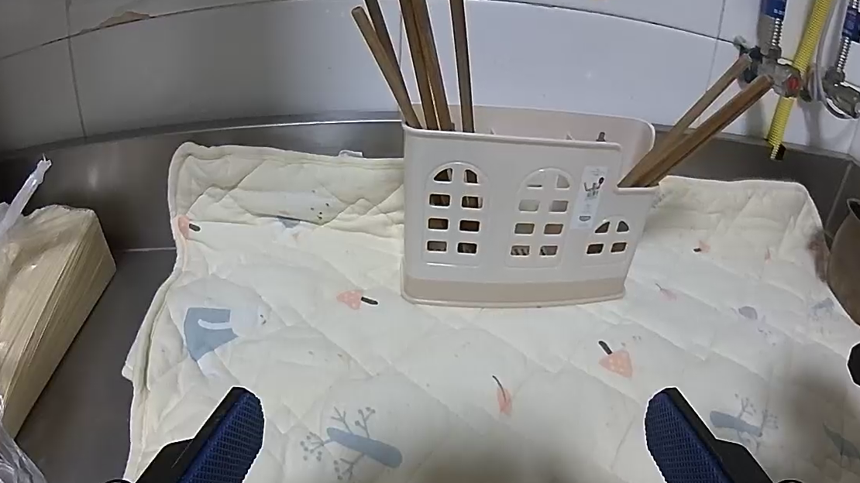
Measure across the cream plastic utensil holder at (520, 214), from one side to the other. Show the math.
Real size ≈ 15.4 cm
Edge pixels: (528, 305), (530, 109)
Size in the image = √((530 − 528)² + (305 − 109)²) = 196 px
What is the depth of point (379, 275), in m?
0.391
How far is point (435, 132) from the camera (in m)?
0.295
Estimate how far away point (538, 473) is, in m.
0.254
